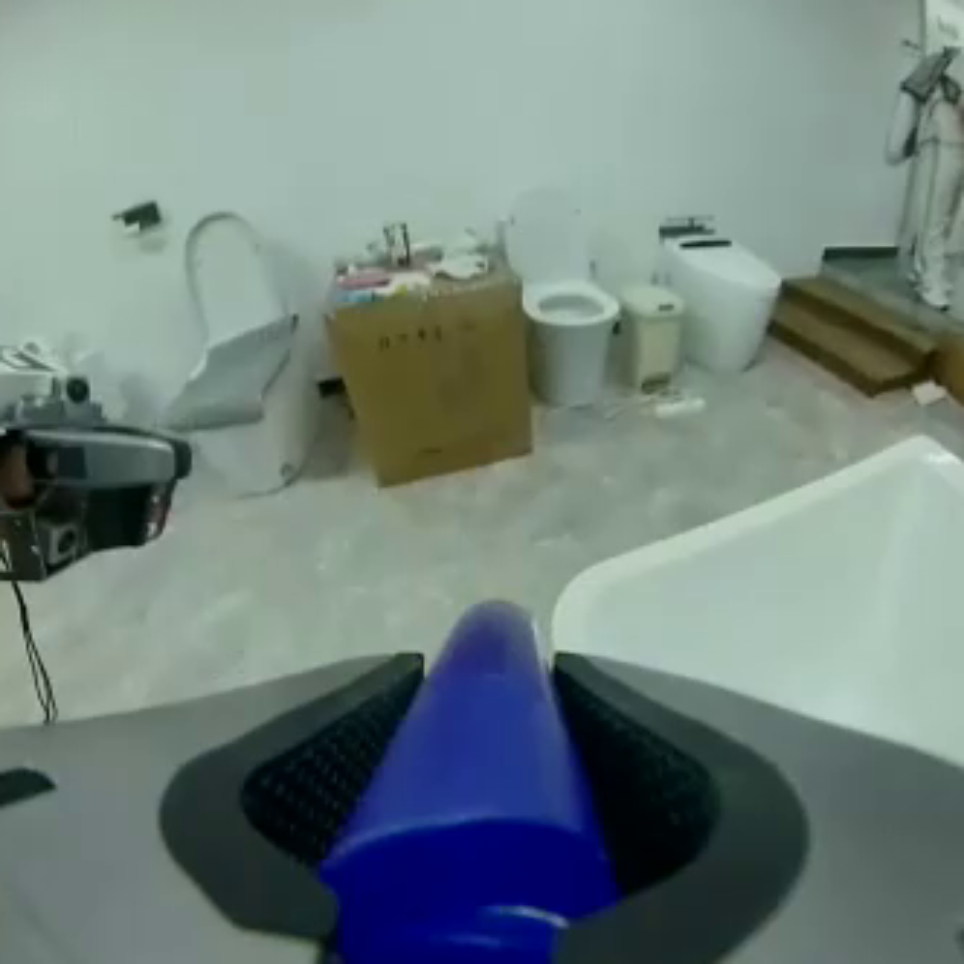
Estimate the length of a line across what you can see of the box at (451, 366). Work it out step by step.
True size ~ 55.8 cm
Endpoints: (345, 391), (527, 350)
Size in the image = sqrt((527 - 345)**2 + (391 - 350)**2) = 187 px
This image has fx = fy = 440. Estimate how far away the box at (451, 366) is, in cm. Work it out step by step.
Depth = focal length * true size / size in the image = 440 * 55.8 / 187 = 131.3 cm
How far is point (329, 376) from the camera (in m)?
2.013
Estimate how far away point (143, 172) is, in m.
1.314
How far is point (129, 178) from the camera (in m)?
1.305
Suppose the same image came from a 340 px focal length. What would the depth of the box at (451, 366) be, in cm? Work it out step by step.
Depth = focal length * true size / size in the image = 340 * 55.8 / 187 = 101.5 cm
